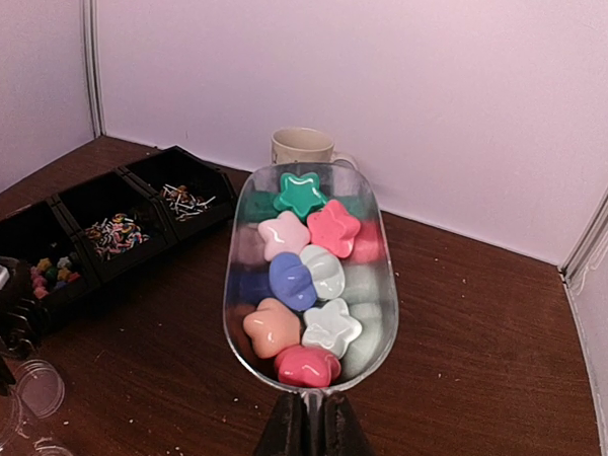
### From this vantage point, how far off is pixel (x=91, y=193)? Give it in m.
0.465

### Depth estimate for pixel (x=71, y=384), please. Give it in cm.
28.3

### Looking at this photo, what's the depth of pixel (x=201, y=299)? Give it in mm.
411

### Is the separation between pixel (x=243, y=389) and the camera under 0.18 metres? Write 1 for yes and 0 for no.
0

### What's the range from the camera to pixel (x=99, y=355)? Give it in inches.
12.6

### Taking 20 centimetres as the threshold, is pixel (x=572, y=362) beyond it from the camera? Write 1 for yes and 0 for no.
1

